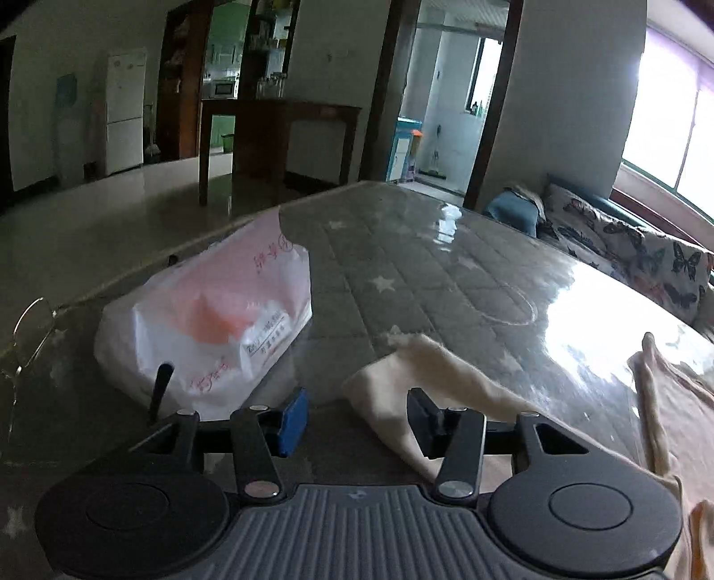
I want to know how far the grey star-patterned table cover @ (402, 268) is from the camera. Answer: 1.1 feet
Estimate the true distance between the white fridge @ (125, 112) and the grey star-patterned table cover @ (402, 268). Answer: 13.0 feet
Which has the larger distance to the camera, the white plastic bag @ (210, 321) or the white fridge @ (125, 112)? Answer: the white fridge
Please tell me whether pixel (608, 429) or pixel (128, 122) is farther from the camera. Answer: pixel (128, 122)
